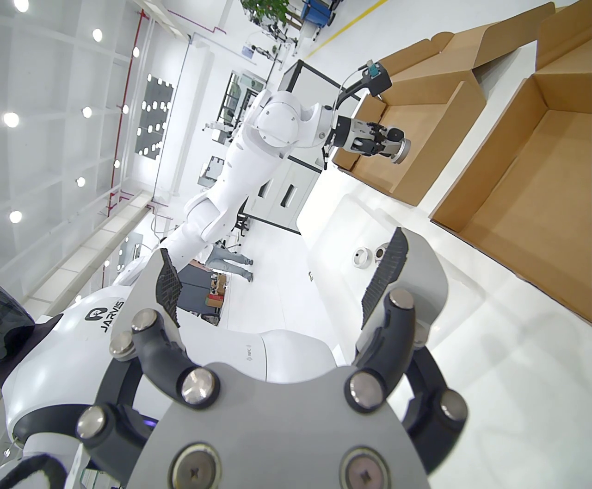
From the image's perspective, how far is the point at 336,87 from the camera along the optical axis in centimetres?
96.7

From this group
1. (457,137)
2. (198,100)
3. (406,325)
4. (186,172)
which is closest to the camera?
(406,325)

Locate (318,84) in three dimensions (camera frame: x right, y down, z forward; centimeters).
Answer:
(15.2, -68.0, 94.8)

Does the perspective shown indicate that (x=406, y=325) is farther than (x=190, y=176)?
No

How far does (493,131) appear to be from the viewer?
0.261 meters

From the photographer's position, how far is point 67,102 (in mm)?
3467

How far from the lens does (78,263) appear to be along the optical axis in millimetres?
4543

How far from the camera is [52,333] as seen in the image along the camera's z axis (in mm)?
361

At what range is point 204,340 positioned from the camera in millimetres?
469

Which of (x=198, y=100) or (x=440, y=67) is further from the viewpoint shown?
(x=198, y=100)

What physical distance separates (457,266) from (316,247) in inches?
11.41

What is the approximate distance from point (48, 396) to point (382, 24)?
3.590 m

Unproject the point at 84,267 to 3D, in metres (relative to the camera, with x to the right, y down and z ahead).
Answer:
(-4.144, 0.611, 4.523)

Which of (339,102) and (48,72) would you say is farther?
(48,72)

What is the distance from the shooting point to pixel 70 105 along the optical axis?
3.584m

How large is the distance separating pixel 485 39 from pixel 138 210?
22.550 feet

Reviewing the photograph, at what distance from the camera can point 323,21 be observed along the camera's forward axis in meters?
4.100

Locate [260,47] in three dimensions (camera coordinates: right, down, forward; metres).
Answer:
(-0.528, -4.389, 4.899)

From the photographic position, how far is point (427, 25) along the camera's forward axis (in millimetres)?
1590

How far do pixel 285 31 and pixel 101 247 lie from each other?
20.063 ft

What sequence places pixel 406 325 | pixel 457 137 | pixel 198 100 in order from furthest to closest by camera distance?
pixel 198 100, pixel 457 137, pixel 406 325

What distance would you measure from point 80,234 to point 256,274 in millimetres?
4254

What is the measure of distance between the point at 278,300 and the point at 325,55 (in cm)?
436.0
